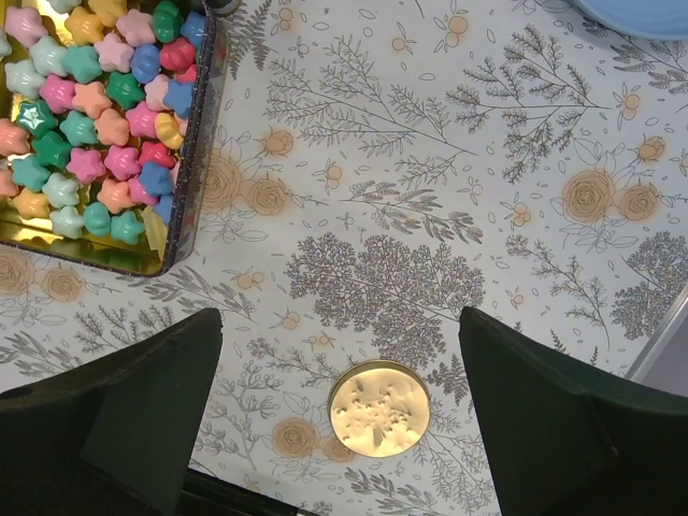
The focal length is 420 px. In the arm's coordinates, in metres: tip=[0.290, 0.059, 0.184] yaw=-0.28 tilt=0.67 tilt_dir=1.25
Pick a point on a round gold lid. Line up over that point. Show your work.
Round gold lid: at (378, 405)
Going straight down, the gripper lands at: (336, 241)
Error right in the picture ≈ 0.033 m
Error up in the picture ≈ -0.132 m
Picture right, in the arm's axes = (cos(yaw), sin(yaw)) = (cos(-0.28), sin(-0.28)) = (0.961, -0.276)
Picture up, in the arm's axes = (-sin(yaw), cos(yaw)) = (0.276, 0.961)
Move = error right × picture right + error up × picture up = 0.033 × (0.961, -0.276) + (-0.132) × (0.276, 0.961) = (-0.005, -0.136) m
Target = tip + move = (0.290, 0.059) + (-0.005, -0.136) = (0.285, -0.077) m
Length of the move = √((-0.005)² + (-0.136)²) = 0.136 m
Lined up already (within 0.02 m)? 0.136 ≥ 0.02, so no
